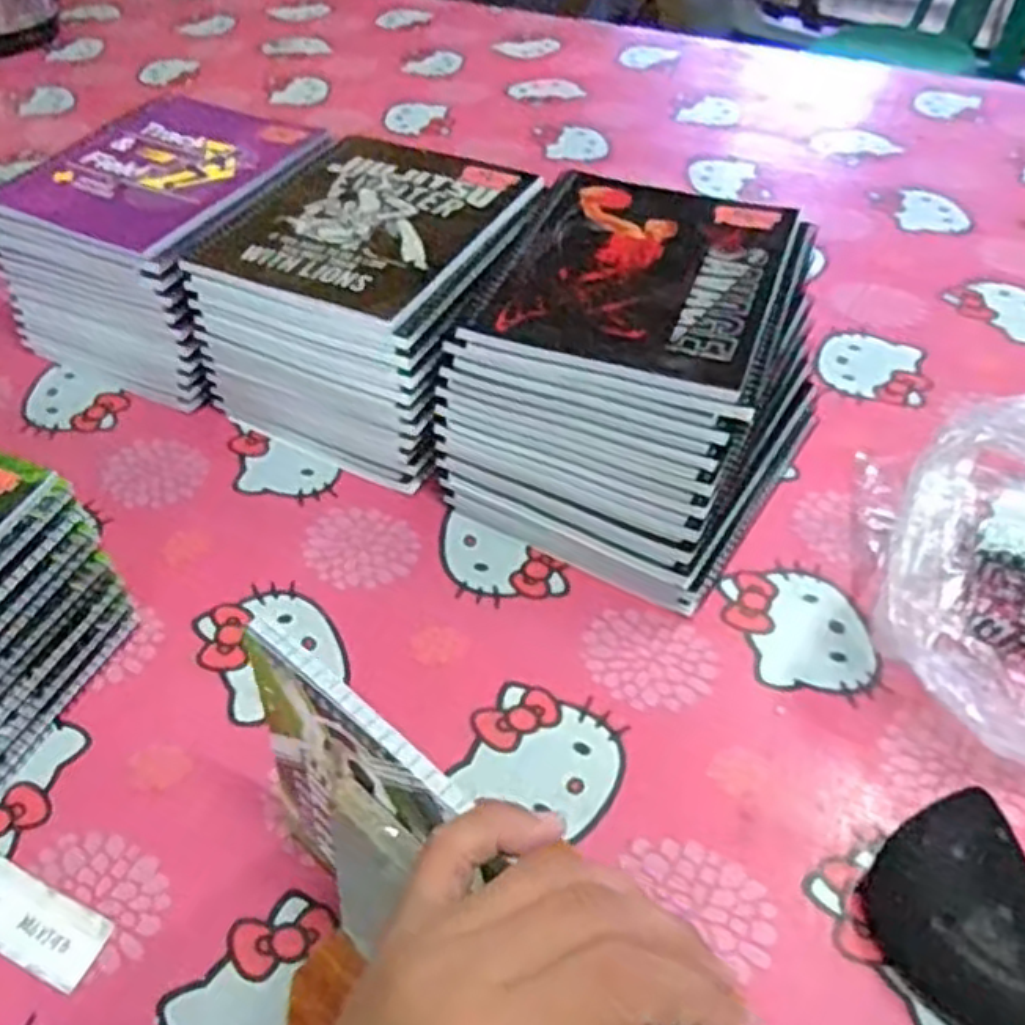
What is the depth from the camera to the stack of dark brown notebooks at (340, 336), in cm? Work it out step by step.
Edge pixels: (397, 144), (278, 439)
Real span parallel to the image plane: about 21.1 cm
Span in pixels = sqrt((397 - 278)^2 + (439 - 144)^2) = 318 px
Focal length: about 950 px
Depth = focal length * real span / span in pixels = 950 * 21.1 / 318 = 63.0 cm
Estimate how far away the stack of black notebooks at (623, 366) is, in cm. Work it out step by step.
Edge pixels: (640, 184), (643, 599)
Real span parallel to the image plane: about 24.9 cm
Span in pixels = sqrt((643 - 640)^2 + (599 - 184)^2) = 415 px
Depth = focal length * real span / span in pixels = 950 * 24.9 / 415 = 57.0 cm
